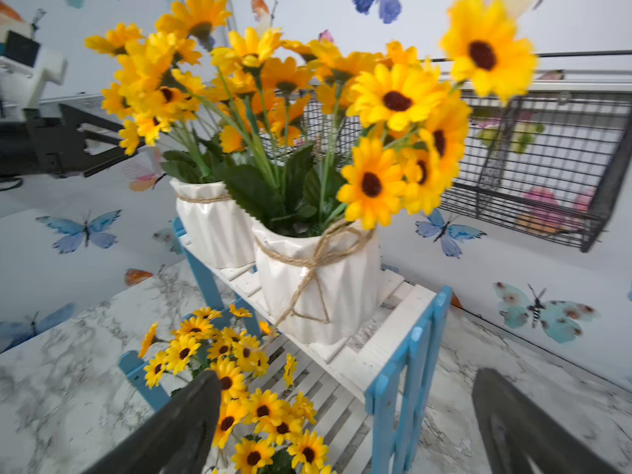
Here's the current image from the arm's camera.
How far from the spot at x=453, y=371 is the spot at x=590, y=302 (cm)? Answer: 24.2 cm.
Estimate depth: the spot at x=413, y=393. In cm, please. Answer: 21.1 cm.
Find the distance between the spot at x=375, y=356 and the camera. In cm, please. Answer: 17.4 cm.
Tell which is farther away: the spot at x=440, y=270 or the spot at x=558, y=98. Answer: The spot at x=440, y=270.
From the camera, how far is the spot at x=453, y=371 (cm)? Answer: 43.7 cm.
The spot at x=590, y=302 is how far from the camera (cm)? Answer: 38.5 cm.
